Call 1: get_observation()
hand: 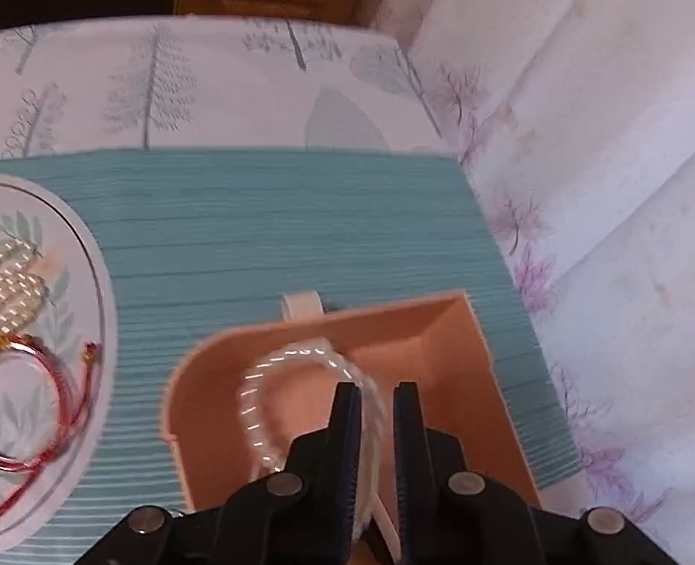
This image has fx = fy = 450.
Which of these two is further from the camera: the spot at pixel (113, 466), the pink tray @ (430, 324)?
The pink tray @ (430, 324).
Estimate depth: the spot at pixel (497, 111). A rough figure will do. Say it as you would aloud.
Forty-three centimetres.
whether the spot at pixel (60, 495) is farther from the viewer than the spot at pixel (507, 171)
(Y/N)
N.
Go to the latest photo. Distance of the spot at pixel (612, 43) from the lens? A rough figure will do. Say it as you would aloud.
Twenty-nine centimetres.
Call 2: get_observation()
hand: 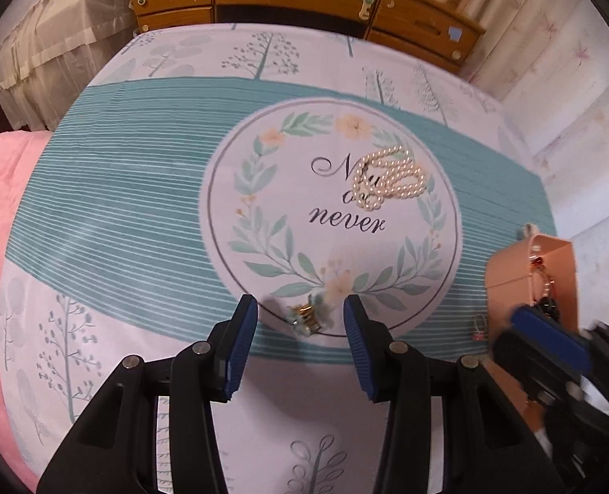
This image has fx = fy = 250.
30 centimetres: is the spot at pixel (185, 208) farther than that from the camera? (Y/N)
N.
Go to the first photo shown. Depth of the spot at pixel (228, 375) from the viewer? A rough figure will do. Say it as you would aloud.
Eighteen centimetres.
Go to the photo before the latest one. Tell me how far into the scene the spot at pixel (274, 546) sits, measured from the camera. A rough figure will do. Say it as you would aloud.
Seven centimetres.
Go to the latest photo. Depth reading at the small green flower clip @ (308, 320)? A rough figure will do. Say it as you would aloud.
Thirteen centimetres.
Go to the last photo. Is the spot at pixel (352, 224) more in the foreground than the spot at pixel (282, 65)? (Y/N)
Y.
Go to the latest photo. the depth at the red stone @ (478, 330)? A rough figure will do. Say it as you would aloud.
Fifteen centimetres.
